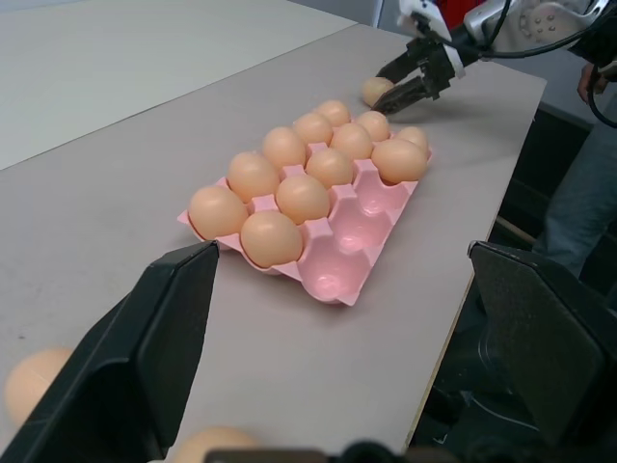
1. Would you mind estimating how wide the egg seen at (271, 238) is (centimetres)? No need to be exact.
4 cm
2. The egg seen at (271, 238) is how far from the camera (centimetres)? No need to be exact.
24 cm
